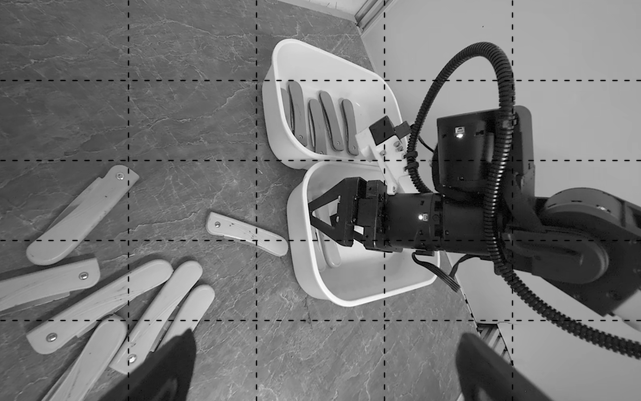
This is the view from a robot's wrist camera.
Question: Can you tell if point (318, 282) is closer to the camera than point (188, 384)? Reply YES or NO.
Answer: NO

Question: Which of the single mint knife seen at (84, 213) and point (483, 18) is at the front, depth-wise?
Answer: the single mint knife seen at (84, 213)

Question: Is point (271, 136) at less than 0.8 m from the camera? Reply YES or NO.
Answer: YES

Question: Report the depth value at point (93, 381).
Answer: 0.203 m

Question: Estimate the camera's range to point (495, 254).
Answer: 0.203 m

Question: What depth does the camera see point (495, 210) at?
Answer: 0.195 m

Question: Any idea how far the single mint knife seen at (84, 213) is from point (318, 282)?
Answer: 0.219 m

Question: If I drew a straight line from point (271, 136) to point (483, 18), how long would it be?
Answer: 0.453 m

